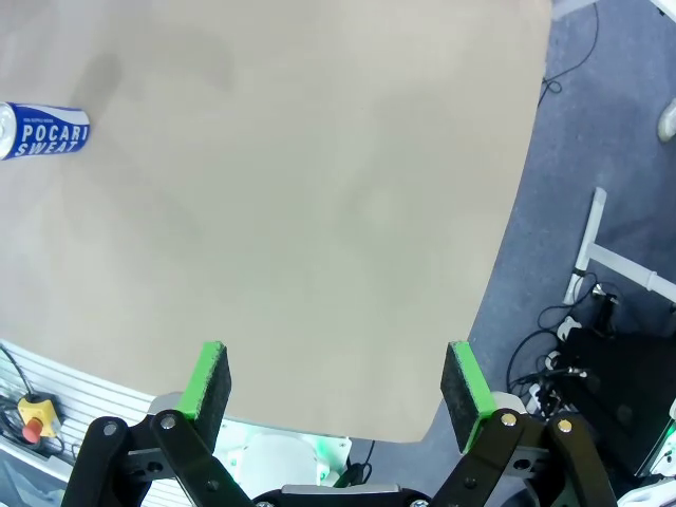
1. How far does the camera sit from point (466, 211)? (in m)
0.40 m.
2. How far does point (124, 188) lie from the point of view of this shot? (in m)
0.37 m.
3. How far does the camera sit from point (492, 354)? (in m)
1.52 m.
